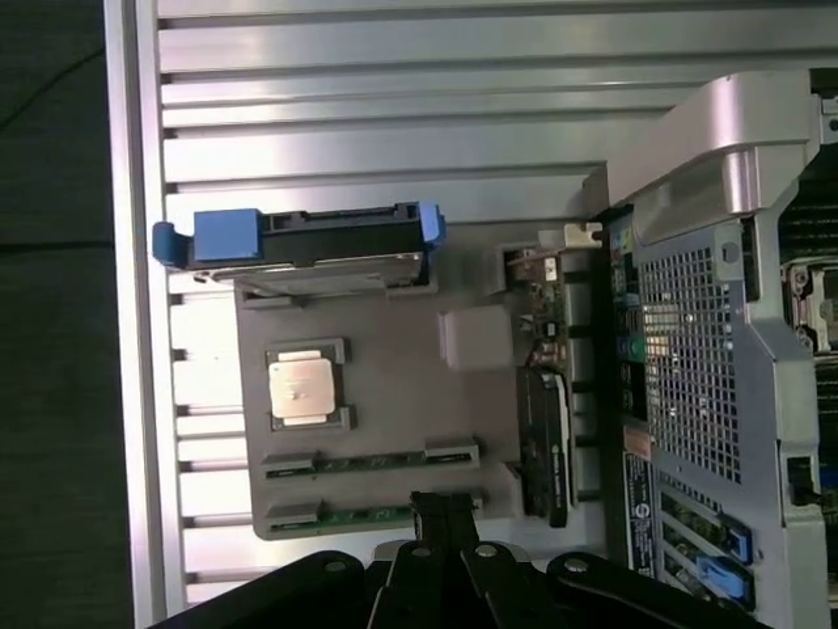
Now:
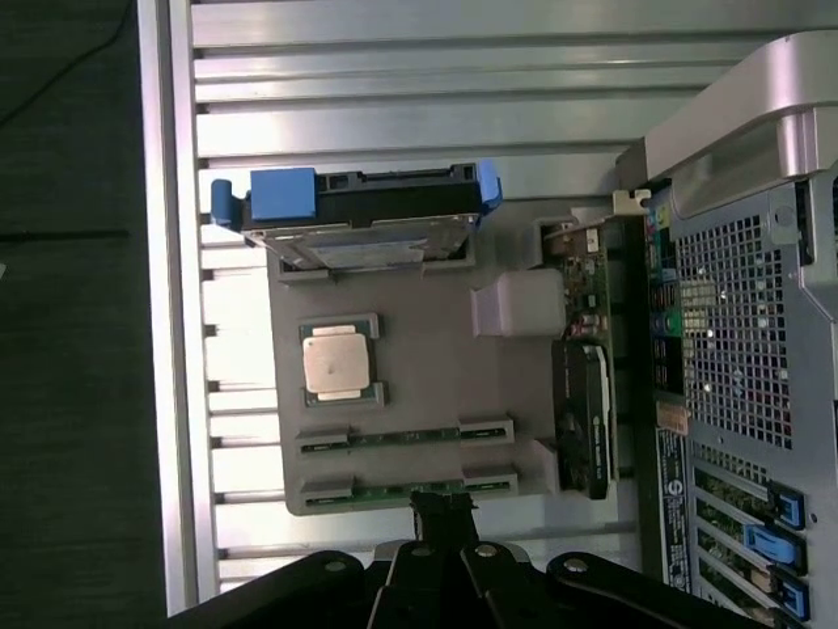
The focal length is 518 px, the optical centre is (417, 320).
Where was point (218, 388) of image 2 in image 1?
[186, 412]
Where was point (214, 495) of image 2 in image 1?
[182, 519]
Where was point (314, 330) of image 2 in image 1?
[280, 356]
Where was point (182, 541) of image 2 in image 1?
[150, 563]
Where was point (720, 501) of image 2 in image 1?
[684, 526]
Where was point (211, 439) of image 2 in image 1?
[179, 463]
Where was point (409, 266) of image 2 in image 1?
[373, 292]
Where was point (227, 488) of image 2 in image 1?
[195, 511]
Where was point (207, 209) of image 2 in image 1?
hidden
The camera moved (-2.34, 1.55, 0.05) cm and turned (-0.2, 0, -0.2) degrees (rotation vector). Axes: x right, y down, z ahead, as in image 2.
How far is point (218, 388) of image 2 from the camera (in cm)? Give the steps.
In image 1: (186, 412)
Lens distortion: small
Corrected for the turn = (186, 412) rotated by (0.2, 0, 0.2) degrees = (186, 409)
Parallax in x = 186 − 218 = -32 px
Pixels from centre = 186 − 417 = -231 px
Depth = (focal length × move right − pixels from centre × move ahead) / parallax = (518 × (-2.34) − (-231) × 0.05) / (-32) = (-1212.12 − (-11.55)) / (-32) = -1200.57 / (-32) = 37.5 cm
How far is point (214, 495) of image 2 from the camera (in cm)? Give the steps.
In image 1: (182, 519)
Lens distortion: small
Corrected for the turn = (182, 519) rotated by (0.2, 0, 0.2) degrees = (182, 516)
Parallax in x = 182 − 214 = -32 px
Pixels from centre = 182 − 417 = -235 px
Depth = (focal length × move right − pixels from centre × move ahead) / parallax = (518 × (-2.34) − (-235) × 0.05) / (-32) = (-1212.12 − (-11.75)) / (-32) = -1200.37 / (-32) = 37.5 cm
